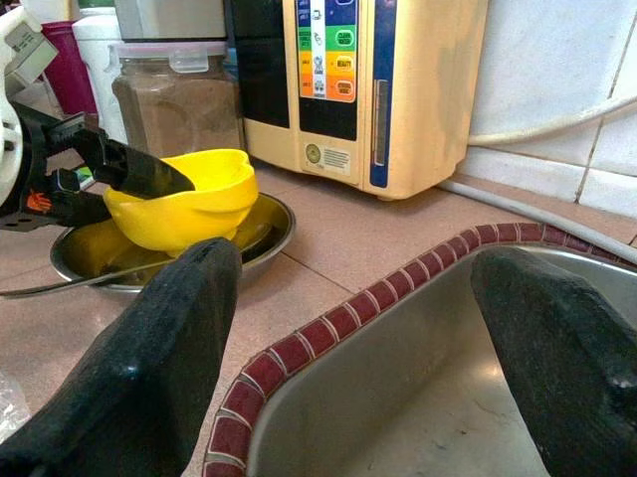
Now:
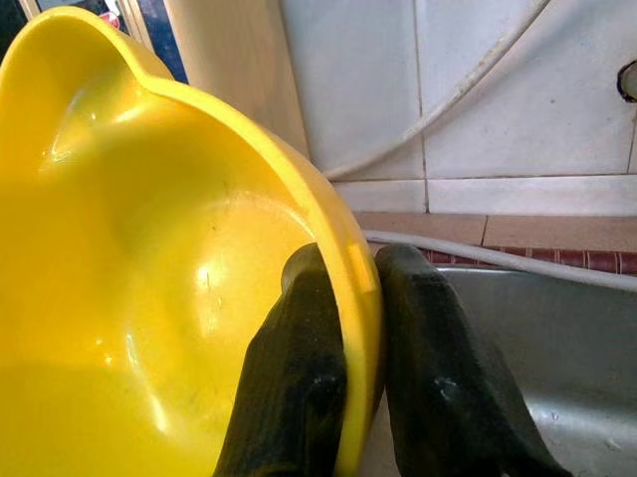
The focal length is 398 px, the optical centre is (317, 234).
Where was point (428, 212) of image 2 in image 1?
[577, 202]
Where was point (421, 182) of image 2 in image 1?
[581, 169]
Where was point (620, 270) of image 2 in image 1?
out of view
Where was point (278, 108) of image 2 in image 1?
[461, 57]
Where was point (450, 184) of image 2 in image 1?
[614, 179]
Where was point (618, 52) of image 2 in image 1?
out of view
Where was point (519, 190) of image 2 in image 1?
out of view
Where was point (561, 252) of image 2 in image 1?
out of view
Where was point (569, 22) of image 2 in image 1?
out of view
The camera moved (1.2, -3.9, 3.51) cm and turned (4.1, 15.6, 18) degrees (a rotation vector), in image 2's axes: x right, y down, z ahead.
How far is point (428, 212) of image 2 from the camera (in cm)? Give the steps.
Match in image 1: (577, 202)
Lens distortion: small
Without the rotation = (577, 202) rotated by (-4.1, -15.6, -18) degrees = (428, 179)
Parallax in y = 179 - 212 = -33 px
Pixels from centre = 179 - 234 = -55 px
Depth = (focal length × move down - pixels from centre × move ahead) / parallax = (398 × (-3.9) - (-55) × 3.51) / (-33) = (-1552.2 - (-193.05)) / (-33) = -1359.15 / (-33) = 41.2 cm
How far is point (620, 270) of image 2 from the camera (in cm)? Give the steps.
Match in image 1: out of view, so can't triangulate
Depth by eye ≈ 27.5 cm
